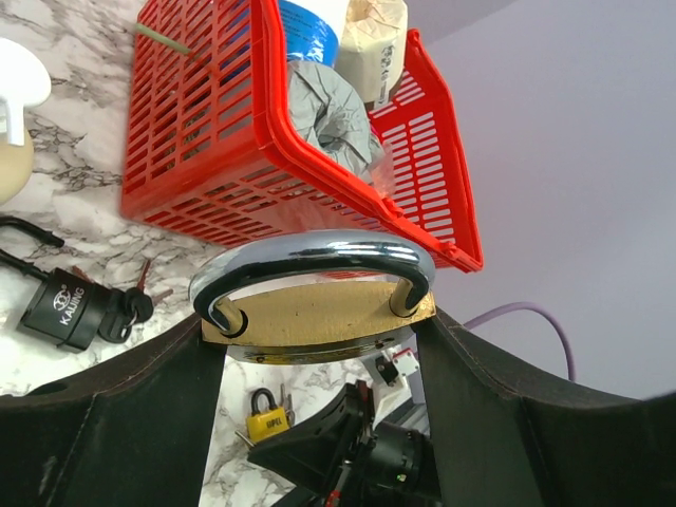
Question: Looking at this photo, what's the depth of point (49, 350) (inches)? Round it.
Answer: 13 in

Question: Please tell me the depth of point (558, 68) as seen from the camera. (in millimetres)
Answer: 747 mm

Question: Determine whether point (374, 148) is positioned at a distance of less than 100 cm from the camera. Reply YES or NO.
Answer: YES

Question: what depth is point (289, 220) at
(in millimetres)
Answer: 403 mm

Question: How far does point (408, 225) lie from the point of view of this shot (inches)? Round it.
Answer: 16 in

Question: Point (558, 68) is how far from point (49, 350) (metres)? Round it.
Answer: 0.87 m

